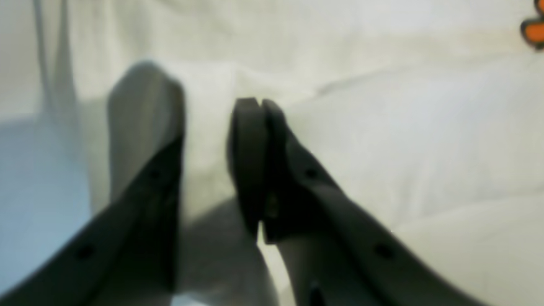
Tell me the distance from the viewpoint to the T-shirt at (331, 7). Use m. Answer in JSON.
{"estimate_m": 0.174}
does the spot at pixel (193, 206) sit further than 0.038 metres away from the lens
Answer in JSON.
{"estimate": true}
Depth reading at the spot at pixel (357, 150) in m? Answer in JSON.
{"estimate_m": 0.163}
